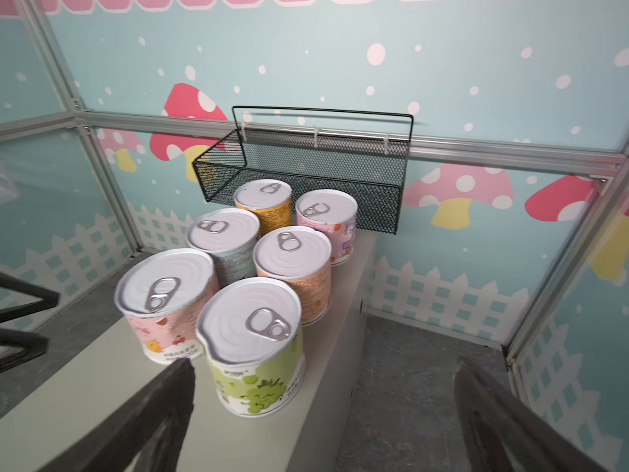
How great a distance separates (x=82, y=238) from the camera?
83.0 cm

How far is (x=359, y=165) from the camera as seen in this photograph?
518 mm

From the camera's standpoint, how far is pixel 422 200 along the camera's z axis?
54.2 centimetres

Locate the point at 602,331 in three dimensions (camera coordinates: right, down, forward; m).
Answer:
(0.448, 0.139, 0.402)

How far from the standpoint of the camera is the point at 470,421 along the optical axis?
8.5cm

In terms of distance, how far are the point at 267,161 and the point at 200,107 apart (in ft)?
0.681

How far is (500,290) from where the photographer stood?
580 millimetres

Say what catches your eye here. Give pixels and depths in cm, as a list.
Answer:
- green can (255, 347): 18.0 cm

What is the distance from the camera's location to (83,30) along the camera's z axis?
625mm

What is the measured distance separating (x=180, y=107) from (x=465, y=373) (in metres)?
0.750

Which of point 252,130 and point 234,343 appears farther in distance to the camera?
point 252,130

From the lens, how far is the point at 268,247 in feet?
0.867

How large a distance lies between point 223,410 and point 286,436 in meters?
0.053

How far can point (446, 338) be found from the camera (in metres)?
0.643

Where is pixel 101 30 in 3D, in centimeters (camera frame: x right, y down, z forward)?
(-49.2, -44.5, 60.9)

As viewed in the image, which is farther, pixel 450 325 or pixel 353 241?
pixel 450 325

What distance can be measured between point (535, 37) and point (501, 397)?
50.3 centimetres

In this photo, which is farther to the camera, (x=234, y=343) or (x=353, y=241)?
(x=353, y=241)
